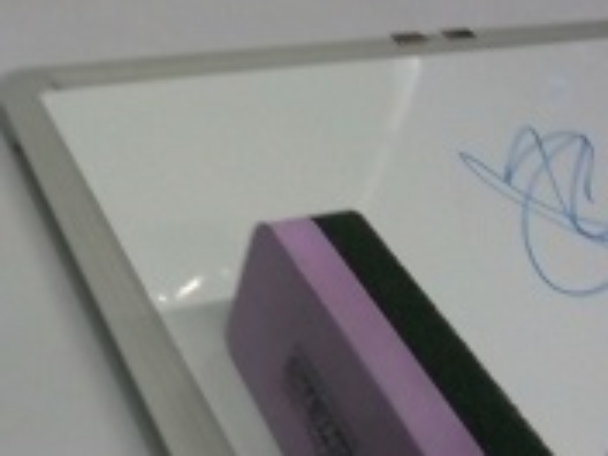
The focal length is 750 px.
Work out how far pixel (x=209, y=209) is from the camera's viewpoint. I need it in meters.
roughly 0.271 m
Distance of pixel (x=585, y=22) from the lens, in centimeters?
roughly 48.8 cm
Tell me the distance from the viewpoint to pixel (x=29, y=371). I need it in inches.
roughly 8.2 in
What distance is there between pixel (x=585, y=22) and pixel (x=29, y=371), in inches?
roughly 15.9 in
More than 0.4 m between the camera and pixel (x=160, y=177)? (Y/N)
N
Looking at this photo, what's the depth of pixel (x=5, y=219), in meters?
roughly 0.255 m
